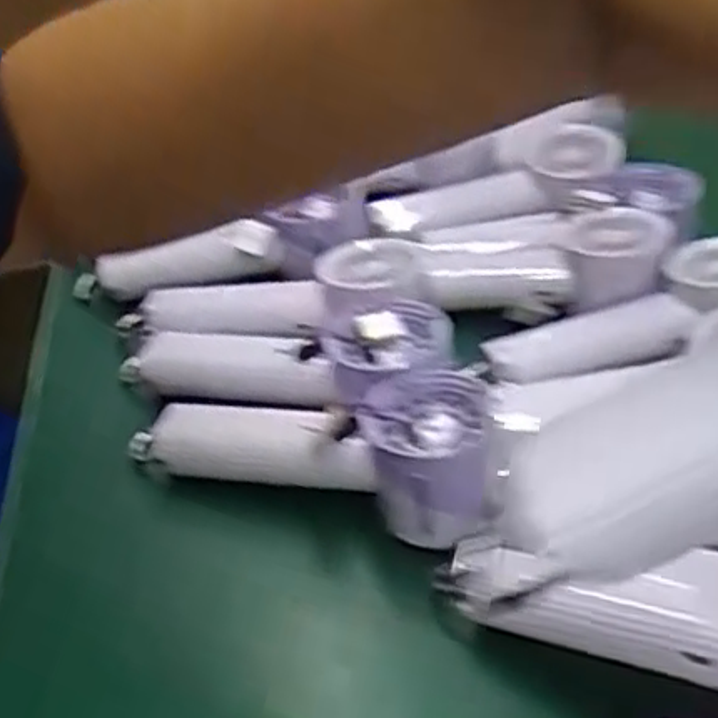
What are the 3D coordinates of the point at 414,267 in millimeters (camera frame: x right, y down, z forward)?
(32, -52, 547)

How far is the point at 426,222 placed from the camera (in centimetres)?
69.5

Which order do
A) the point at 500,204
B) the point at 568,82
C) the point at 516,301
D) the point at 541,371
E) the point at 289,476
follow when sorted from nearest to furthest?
the point at 568,82 < the point at 289,476 < the point at 541,371 < the point at 516,301 < the point at 500,204

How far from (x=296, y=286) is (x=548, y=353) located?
0.152 m

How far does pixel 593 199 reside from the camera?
61.9 cm

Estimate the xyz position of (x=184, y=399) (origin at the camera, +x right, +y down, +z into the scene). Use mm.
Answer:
(-97, 23, 524)

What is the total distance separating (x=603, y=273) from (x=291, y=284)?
185mm

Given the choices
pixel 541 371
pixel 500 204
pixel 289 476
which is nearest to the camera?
pixel 289 476

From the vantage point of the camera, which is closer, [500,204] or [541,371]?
[541,371]

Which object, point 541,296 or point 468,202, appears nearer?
point 541,296

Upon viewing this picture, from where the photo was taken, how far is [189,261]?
60.9cm

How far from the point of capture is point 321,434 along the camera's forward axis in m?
0.473

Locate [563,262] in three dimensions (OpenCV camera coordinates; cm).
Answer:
(12.4, -5.8, 58.0)

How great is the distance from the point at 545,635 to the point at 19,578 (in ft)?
0.809

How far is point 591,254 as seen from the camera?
56.4cm

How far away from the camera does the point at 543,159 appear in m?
0.677

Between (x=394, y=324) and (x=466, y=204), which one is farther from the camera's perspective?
(x=466, y=204)

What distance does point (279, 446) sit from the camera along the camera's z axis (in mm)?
481

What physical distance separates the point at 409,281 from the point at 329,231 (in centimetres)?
9.3

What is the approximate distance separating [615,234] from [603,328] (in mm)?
79

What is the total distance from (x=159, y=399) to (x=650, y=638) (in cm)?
29.5

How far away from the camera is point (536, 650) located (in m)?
0.401

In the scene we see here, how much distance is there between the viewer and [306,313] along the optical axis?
54.9 centimetres
